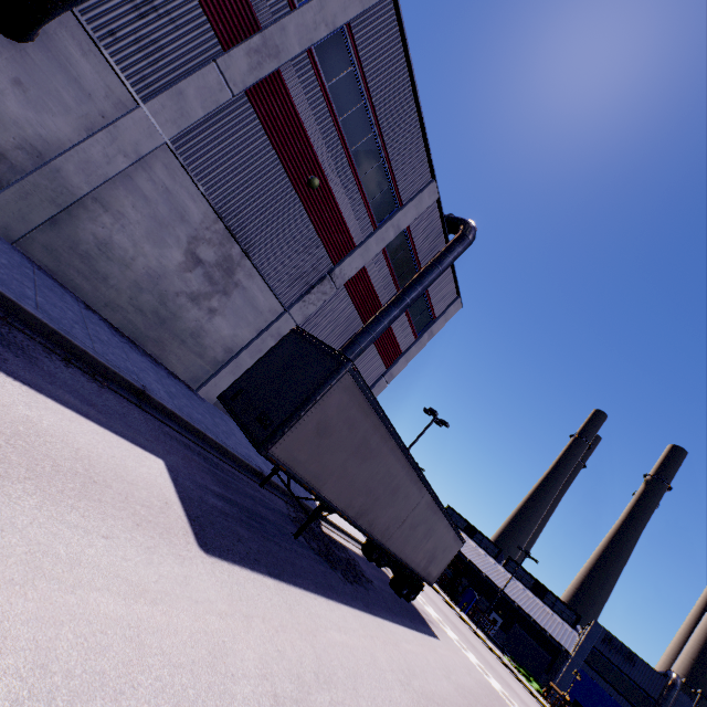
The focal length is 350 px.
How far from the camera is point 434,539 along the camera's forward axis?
616 inches

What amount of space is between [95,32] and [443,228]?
15770mm

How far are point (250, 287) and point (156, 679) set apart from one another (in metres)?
12.4

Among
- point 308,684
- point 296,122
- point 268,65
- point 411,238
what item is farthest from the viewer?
point 411,238

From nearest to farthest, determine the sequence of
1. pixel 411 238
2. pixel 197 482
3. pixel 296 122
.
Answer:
pixel 197 482, pixel 296 122, pixel 411 238

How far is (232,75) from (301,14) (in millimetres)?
3074

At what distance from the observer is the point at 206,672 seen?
3.34 metres

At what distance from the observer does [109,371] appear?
7.57m

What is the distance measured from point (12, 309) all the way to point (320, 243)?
10.8 m

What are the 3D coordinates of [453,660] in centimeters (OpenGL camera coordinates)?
(401, -1229, -1417)

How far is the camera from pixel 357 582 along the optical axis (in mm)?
11414

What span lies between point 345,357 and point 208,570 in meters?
4.90

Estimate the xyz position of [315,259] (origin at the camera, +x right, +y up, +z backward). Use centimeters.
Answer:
(-164, 407, -1525)

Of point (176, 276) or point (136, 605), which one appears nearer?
point (136, 605)

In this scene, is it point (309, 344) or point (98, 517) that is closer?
point (98, 517)

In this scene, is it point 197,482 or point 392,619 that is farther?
point 392,619

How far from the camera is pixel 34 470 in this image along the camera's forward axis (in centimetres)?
366

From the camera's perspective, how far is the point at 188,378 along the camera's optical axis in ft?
45.1

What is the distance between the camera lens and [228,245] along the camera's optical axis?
12703 millimetres

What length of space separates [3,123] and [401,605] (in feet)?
64.9

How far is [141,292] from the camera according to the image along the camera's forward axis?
1155 centimetres

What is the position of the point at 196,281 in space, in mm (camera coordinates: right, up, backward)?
(-5563, 2557, -12492)

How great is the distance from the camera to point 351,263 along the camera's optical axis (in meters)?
16.3
